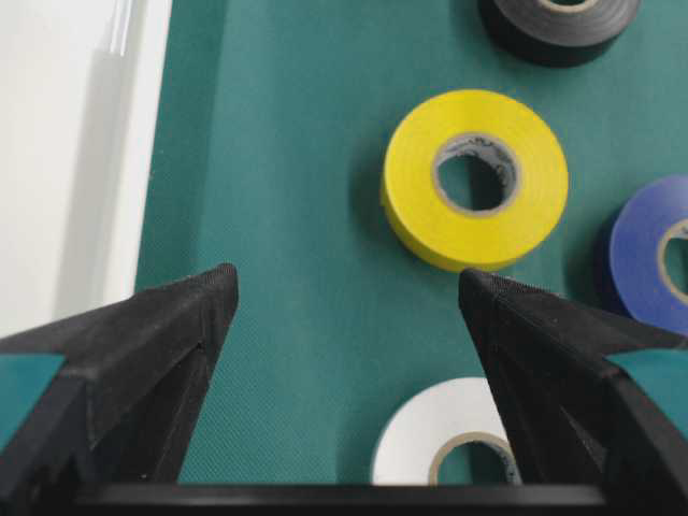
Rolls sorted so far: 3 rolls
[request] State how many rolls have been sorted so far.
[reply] So far, 3 rolls have been sorted.
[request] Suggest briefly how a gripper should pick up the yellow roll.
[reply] Grip its outer sides gently.
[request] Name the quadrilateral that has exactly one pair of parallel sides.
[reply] It is called a trapezoid, or a trapezium in British English.
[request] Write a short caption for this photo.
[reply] Colourful tape rolls below a gripper
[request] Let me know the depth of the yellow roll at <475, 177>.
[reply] ~29.3 cm
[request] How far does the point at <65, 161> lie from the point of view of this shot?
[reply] ~28.5 cm
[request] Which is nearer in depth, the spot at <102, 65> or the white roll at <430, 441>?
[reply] the white roll at <430, 441>
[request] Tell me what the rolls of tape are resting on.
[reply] They are lying on a green surface.
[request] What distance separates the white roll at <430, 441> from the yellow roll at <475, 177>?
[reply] ~11.3 cm
